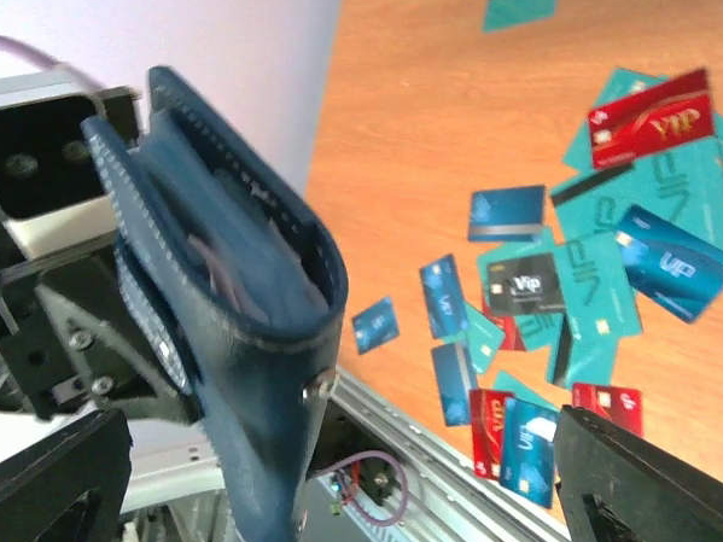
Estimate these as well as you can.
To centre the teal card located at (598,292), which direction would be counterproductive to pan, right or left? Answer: left
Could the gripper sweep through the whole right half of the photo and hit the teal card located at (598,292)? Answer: yes
